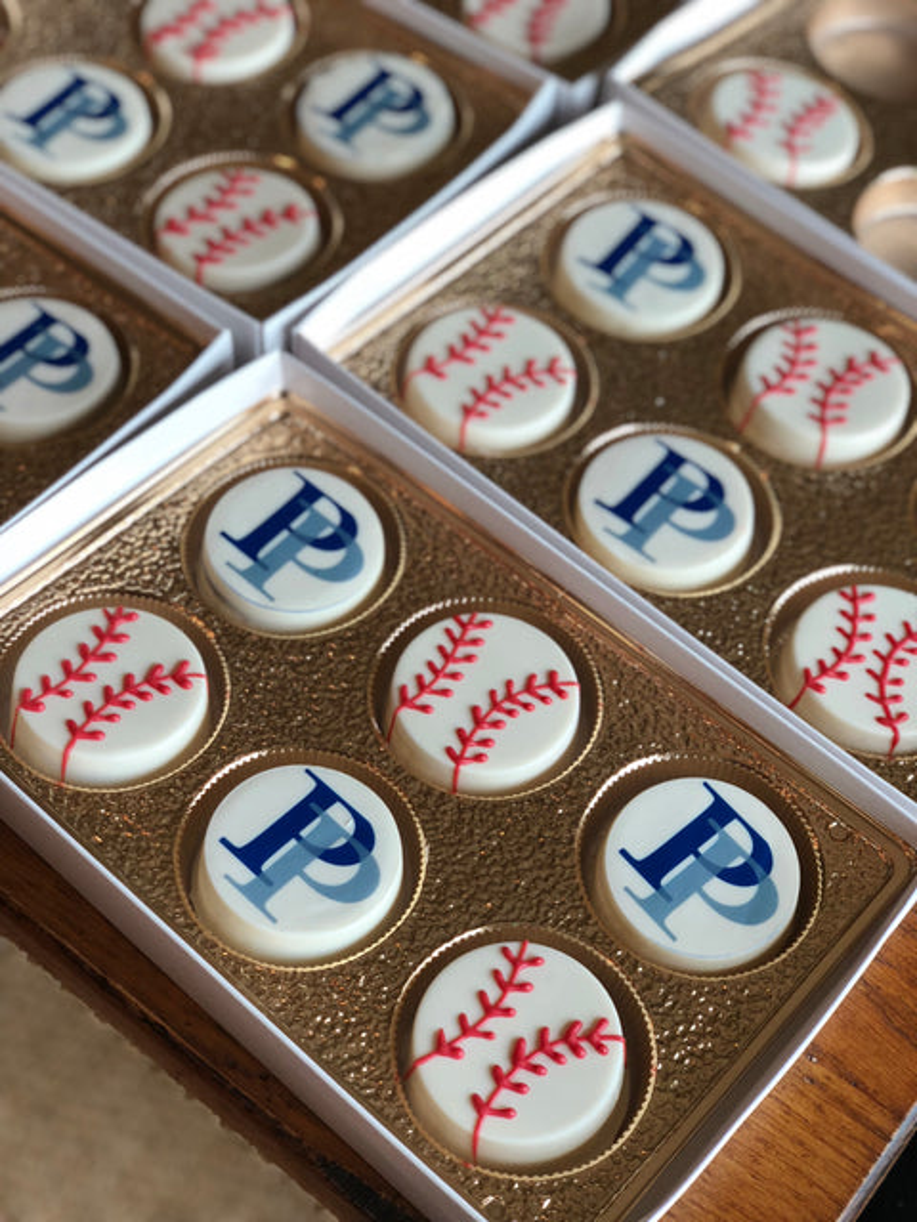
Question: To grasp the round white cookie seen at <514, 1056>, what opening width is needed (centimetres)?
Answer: 5.2cm

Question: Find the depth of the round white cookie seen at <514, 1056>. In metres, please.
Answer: 0.551m

